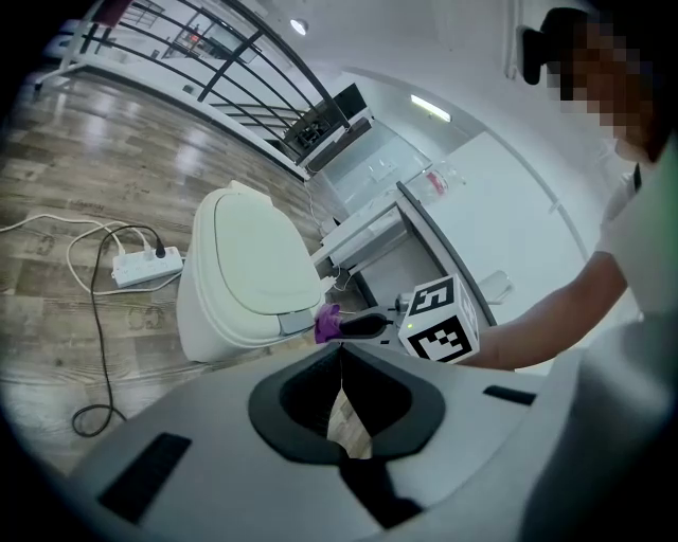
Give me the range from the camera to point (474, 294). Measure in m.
0.522 m

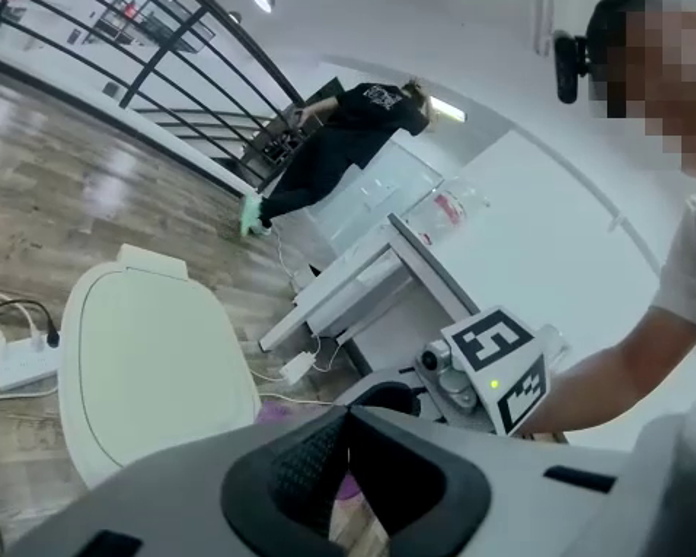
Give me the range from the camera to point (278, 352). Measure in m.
0.954 m

